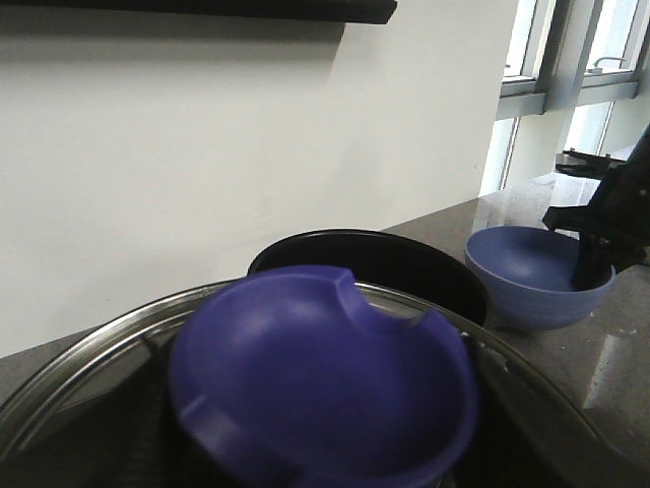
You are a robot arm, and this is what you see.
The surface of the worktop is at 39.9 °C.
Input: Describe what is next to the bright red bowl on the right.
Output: That bowl is blue, not red.
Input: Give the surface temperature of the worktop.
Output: 39.9 °C
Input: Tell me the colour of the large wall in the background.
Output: The wall is white.
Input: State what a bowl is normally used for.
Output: Holding or serving food
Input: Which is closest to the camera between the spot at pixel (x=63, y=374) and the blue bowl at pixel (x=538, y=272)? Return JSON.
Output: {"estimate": "spot at pixel (x=63, y=374)"}
